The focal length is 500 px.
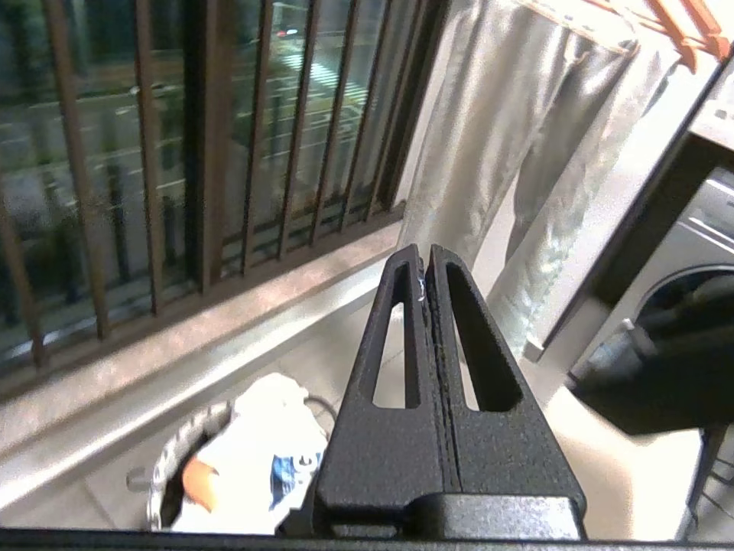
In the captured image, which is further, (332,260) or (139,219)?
(332,260)

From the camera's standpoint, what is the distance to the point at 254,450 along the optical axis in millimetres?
982

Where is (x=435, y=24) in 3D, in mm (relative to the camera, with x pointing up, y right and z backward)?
(703, 191, -1401)

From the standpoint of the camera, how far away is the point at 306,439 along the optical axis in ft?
3.348

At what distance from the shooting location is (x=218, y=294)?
1.324m

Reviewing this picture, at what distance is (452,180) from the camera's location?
42.29 inches

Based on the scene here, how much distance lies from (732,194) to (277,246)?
1.240 metres

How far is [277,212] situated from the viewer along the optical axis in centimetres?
136.5

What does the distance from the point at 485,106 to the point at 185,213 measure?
69.5 cm

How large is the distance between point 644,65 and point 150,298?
3.704 feet

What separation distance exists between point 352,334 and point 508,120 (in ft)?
3.177

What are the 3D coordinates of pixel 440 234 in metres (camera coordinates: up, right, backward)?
(0.093, 0.166, -1.143)

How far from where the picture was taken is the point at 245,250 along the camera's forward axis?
4.328 feet

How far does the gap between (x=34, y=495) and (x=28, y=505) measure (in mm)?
24

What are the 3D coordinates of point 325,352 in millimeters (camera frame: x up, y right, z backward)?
(-254, -139, -1639)

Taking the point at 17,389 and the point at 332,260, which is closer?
the point at 17,389

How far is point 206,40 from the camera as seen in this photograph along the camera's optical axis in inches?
35.55

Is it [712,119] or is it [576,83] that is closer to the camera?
[576,83]

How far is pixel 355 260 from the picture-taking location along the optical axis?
5.335 feet

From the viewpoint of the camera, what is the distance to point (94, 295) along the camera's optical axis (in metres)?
1.048

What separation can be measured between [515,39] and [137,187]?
0.784 metres
